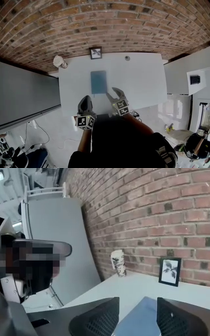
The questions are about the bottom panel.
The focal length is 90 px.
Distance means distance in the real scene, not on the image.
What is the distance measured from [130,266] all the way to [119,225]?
1.032ft

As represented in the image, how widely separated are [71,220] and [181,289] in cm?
99.2

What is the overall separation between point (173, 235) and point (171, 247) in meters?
0.063

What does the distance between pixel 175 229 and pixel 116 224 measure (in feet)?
1.349

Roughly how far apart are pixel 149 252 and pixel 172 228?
0.647ft

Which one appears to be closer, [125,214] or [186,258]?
[186,258]

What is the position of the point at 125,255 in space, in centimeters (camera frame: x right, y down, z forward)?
(15.2, 2.7, 63.3)

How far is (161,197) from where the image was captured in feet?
0.996

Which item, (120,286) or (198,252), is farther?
(120,286)

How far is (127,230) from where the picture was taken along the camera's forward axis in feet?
1.780

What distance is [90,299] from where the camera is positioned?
1.527 feet

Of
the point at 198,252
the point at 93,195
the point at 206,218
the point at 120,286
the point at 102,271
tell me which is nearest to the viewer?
the point at 206,218

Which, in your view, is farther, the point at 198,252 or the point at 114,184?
the point at 114,184

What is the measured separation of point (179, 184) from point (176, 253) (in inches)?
12.99

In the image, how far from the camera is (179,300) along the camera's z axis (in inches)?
9.02

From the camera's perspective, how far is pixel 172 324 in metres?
0.047

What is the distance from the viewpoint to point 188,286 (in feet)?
0.853

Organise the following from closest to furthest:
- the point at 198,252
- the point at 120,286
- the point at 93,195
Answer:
1. the point at 198,252
2. the point at 120,286
3. the point at 93,195

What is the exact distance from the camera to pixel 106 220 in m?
0.698

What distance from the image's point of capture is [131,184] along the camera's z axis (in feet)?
1.368

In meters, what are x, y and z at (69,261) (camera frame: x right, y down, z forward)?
(-0.335, 0.083, 0.840)

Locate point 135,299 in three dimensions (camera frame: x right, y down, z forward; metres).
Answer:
(0.131, 0.224, 0.350)

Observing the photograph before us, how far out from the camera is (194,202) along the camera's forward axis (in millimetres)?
193
